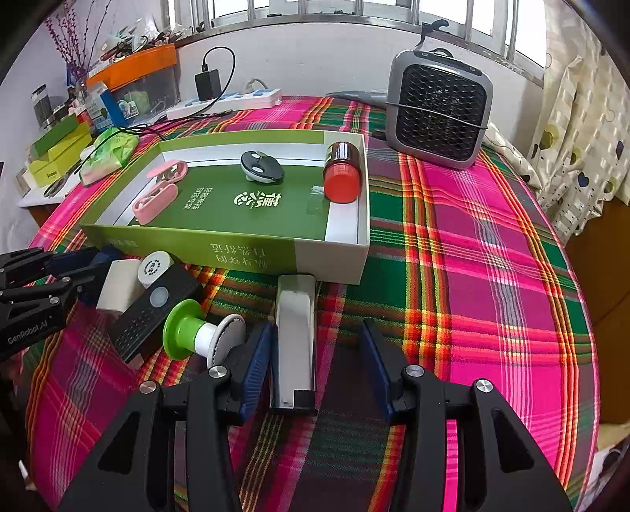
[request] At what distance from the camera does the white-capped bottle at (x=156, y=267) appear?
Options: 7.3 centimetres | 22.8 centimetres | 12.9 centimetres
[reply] 12.9 centimetres
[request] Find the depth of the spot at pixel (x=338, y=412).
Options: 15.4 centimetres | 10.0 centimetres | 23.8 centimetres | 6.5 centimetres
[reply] 10.0 centimetres
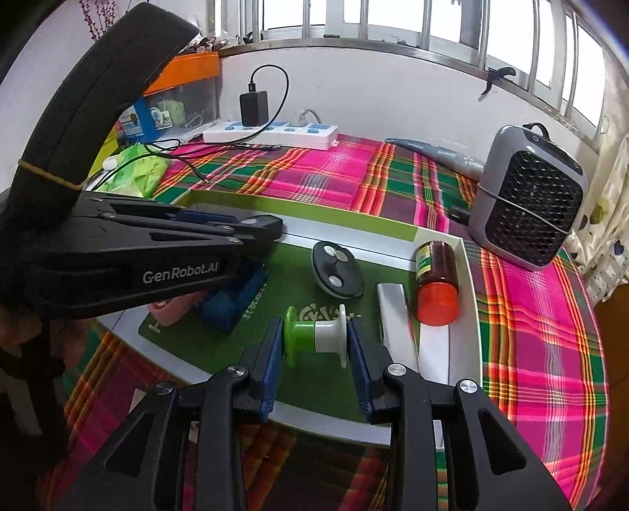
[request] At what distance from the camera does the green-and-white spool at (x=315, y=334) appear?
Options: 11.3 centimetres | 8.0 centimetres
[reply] 11.3 centimetres
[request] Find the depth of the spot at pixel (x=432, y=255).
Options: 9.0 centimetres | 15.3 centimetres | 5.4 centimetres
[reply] 15.3 centimetres
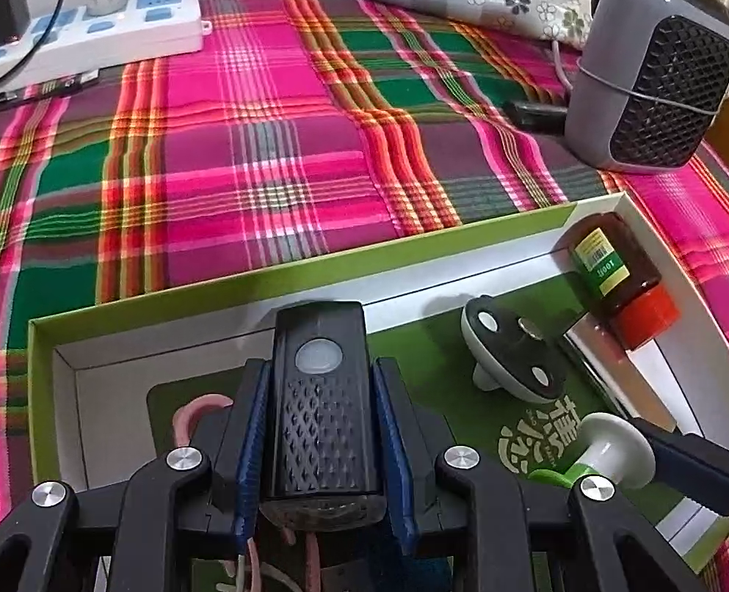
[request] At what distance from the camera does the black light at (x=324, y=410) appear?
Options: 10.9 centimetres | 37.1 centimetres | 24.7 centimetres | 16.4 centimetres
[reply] 10.9 centimetres
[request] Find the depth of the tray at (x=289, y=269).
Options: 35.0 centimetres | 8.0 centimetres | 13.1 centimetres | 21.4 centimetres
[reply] 13.1 centimetres
